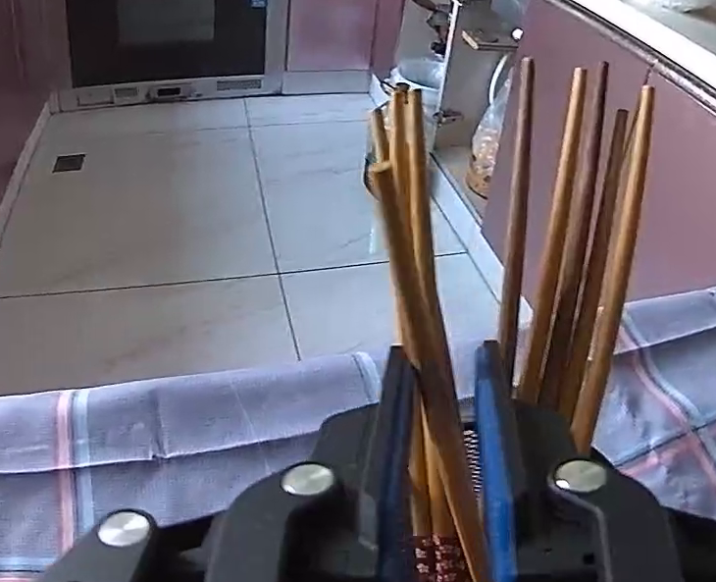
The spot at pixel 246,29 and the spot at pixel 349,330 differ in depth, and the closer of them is the spot at pixel 349,330.
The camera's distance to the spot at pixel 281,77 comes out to 2.25 m.
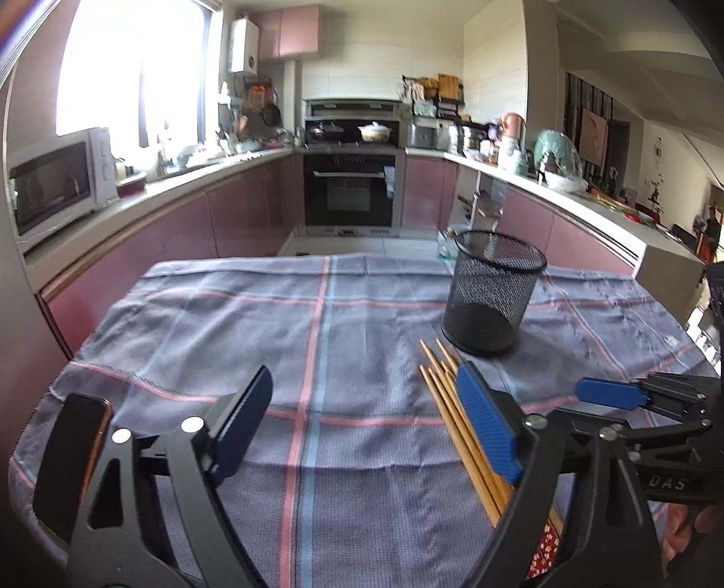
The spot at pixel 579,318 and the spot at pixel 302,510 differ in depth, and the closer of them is the spot at pixel 302,510.
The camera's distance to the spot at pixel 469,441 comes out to 0.17 m.
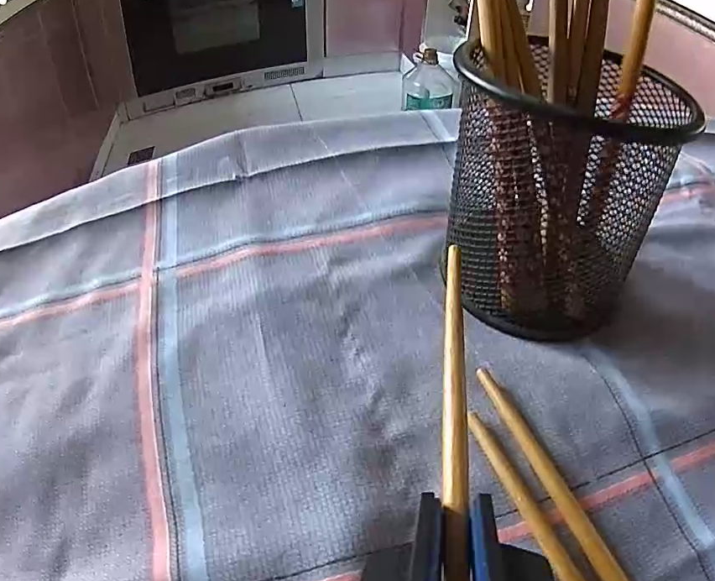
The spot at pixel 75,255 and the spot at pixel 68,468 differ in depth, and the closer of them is the spot at pixel 68,468.
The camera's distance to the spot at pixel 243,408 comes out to 0.18 m.
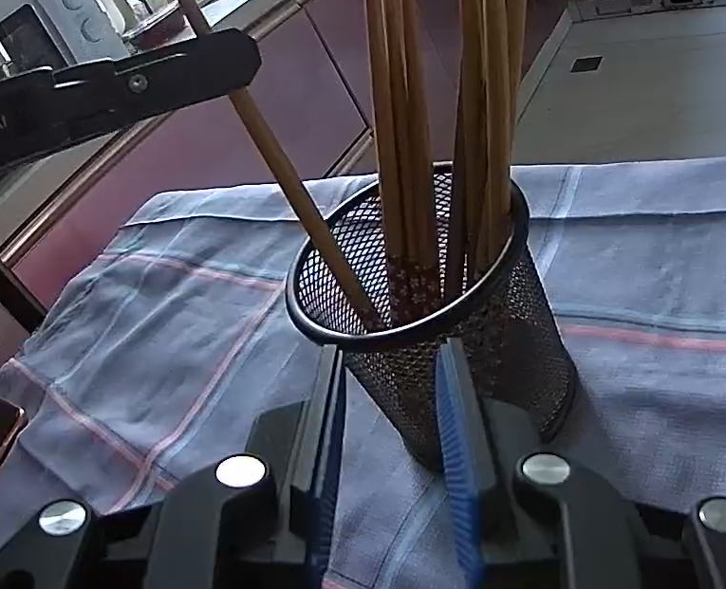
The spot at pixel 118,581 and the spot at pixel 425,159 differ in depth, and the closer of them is the spot at pixel 118,581.
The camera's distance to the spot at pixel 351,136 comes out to 1.18 m.
